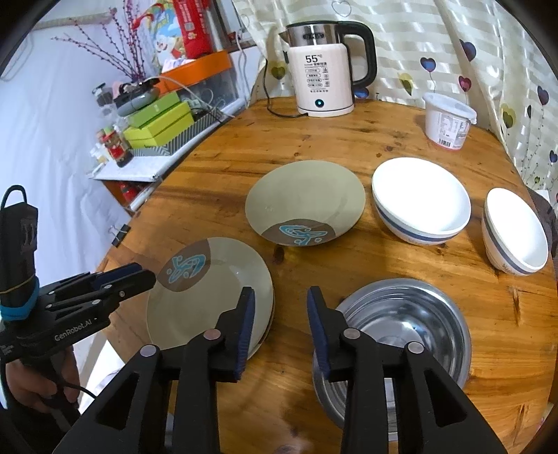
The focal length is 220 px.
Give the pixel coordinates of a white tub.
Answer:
[448, 122]

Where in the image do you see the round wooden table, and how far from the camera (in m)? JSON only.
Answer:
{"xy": [349, 147], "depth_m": 0.341}

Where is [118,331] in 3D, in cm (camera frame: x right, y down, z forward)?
(-22.5, 13.3, 21.7)

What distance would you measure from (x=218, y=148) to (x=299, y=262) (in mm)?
344

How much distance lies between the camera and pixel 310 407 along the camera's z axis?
13.9 centimetres

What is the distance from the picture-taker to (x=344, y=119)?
41.4 centimetres

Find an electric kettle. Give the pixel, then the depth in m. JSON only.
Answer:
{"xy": [324, 66], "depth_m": 0.338}

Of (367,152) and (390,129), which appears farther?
(390,129)

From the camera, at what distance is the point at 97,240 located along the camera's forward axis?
86.3 cm

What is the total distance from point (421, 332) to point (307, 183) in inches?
9.01

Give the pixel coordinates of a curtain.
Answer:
(436, 42)

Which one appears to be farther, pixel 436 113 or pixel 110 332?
pixel 436 113

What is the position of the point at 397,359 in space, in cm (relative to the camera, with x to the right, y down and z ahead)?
(4.4, 4.5, 6.1)

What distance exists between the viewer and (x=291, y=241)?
0.733ft

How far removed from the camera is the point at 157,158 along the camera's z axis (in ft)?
1.706

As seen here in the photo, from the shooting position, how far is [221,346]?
7.3 centimetres

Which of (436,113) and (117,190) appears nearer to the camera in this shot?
(436,113)

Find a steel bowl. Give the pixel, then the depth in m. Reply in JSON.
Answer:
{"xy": [408, 325], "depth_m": 0.155}

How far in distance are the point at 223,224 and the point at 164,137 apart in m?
0.414

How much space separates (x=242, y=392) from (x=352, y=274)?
158 millimetres

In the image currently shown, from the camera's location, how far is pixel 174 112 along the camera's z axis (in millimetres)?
485

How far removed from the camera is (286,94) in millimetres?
620
